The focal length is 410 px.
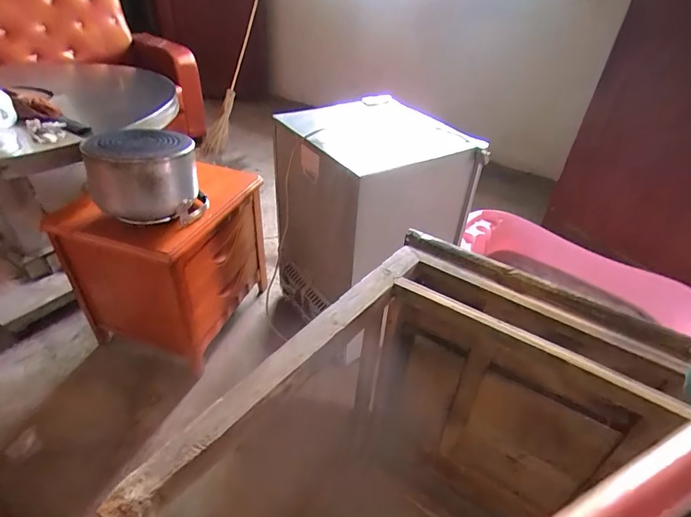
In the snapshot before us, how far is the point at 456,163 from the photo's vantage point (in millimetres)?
1059

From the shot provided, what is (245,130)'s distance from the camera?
8.529ft

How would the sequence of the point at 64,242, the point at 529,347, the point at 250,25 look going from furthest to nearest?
the point at 250,25 > the point at 64,242 > the point at 529,347

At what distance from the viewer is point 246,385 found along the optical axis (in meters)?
0.512

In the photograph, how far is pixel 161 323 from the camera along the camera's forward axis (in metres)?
1.223

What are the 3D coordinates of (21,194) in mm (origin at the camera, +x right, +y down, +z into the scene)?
(-950, -187, 1214)

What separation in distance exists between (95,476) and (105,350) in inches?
16.80

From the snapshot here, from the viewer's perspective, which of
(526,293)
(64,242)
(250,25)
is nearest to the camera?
(526,293)

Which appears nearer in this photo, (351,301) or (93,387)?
(351,301)

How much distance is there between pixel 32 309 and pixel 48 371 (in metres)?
0.214

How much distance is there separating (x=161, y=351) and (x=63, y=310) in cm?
34.4

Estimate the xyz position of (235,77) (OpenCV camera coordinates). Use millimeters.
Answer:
(-666, -1099, 2503)

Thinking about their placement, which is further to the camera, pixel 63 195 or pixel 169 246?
pixel 63 195

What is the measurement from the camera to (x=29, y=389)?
4.008ft

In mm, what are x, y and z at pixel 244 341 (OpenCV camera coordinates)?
(-334, 273, 1362)

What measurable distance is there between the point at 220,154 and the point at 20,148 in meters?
1.429

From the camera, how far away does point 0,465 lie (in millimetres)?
1036

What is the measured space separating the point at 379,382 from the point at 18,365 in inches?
44.11

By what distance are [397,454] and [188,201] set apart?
832 millimetres

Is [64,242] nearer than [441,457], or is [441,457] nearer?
[441,457]

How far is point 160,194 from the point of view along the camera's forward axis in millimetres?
1004

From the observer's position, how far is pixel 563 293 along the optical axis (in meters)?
0.694

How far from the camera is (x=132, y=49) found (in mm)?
2296
